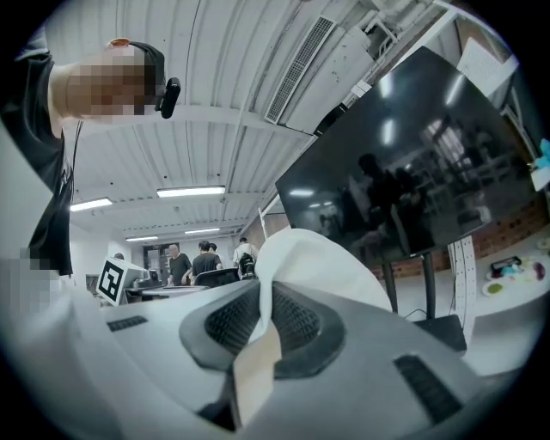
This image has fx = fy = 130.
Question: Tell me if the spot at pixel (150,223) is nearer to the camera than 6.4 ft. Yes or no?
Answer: no

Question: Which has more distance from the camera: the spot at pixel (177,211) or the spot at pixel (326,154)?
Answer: I'd go with the spot at pixel (177,211).

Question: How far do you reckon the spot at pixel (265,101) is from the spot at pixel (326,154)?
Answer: That's roughly 4.5 ft.

